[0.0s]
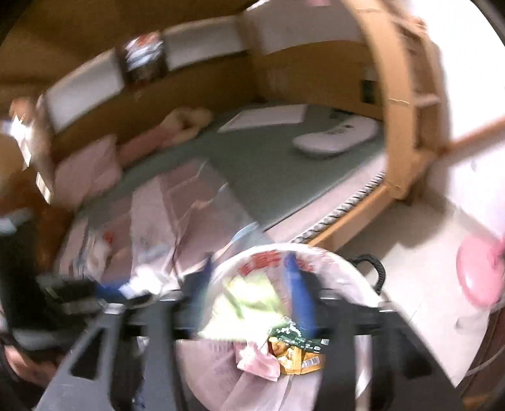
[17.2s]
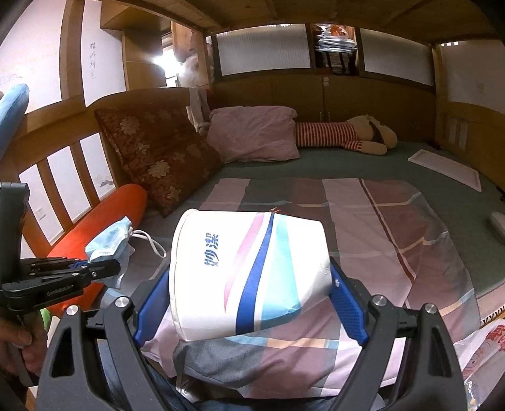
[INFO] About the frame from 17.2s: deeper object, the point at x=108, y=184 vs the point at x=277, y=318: the point at x=108, y=184
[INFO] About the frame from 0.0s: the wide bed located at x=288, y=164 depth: 66.1 centimetres
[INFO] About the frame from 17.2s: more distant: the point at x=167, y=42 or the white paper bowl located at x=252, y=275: the point at x=167, y=42
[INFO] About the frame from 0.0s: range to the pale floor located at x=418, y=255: 62.0 centimetres
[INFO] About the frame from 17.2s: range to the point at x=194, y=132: 87.1 centimetres
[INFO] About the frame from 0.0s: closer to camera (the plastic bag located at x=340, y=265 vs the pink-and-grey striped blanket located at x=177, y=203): the plastic bag
